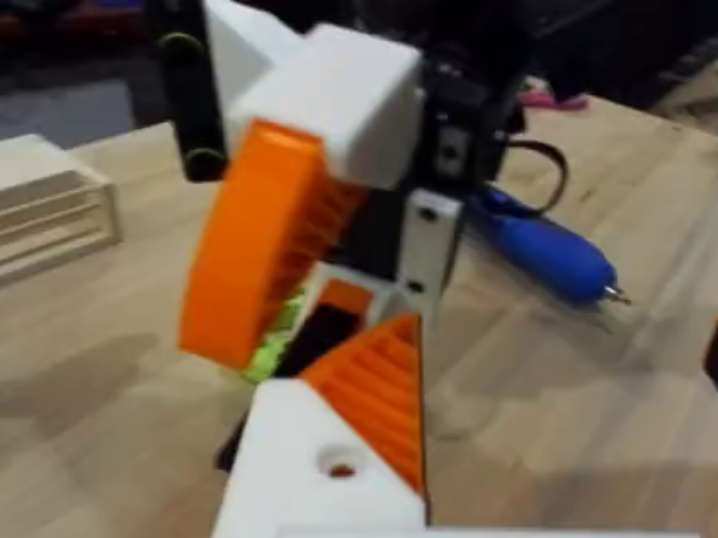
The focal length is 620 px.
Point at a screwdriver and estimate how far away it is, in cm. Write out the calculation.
Pixel: (538, 246)
Edge pixels: (532, 276), (566, 229)
Size in pixels = sqrt((566 - 532)^2 + (276 - 229)^2) = 58 px
True size: about 4.6 cm
Distance from the camera = focal length * true size / size in pixels = 620 * 4.6 / 58 = 49.2 cm
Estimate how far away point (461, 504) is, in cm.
33.7
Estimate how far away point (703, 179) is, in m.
0.743
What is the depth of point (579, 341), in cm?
46.6
